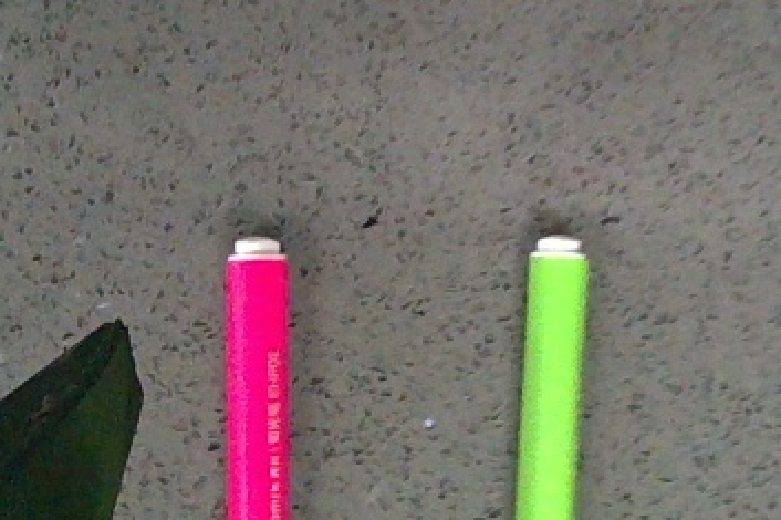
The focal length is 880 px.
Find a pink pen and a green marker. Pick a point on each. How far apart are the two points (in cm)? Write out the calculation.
Pink pen: pixel (259, 310), depth ~ 22.3 cm
Green marker: pixel (558, 273), depth ~ 23.2 cm
Difference across the image ~ 7.8 cm
Depth difference = 23.2 - 22.3 = 0.9 cm
Total distance = sqrt(difference across the image**2 + depth difference**2) = sqrt(7.8**2 + 0.9**2) = 7.9 cm
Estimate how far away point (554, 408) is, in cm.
22.7
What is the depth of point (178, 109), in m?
0.241
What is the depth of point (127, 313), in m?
0.232
